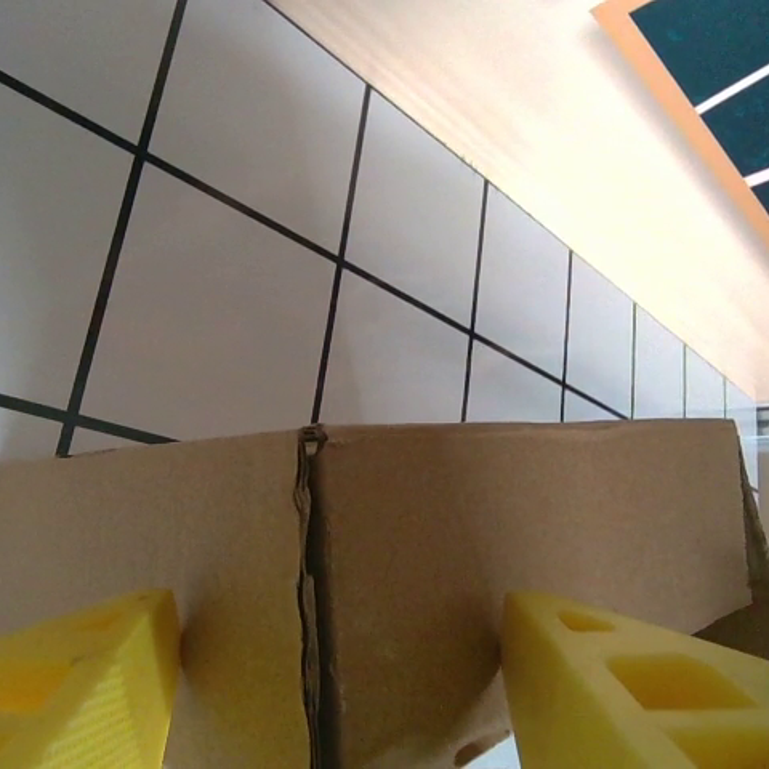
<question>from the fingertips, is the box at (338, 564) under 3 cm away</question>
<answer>yes</answer>
